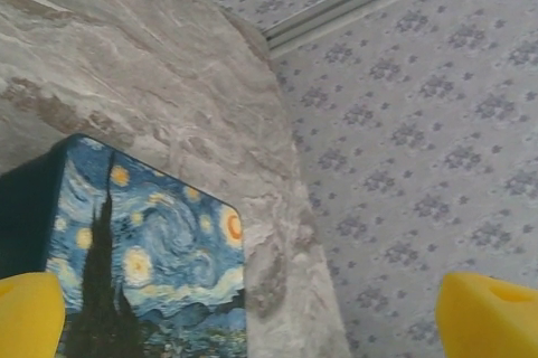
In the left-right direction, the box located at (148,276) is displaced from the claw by 6 centimetres left.
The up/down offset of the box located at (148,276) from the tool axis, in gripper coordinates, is 12 centimetres down.
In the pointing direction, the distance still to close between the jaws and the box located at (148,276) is 13 centimetres.
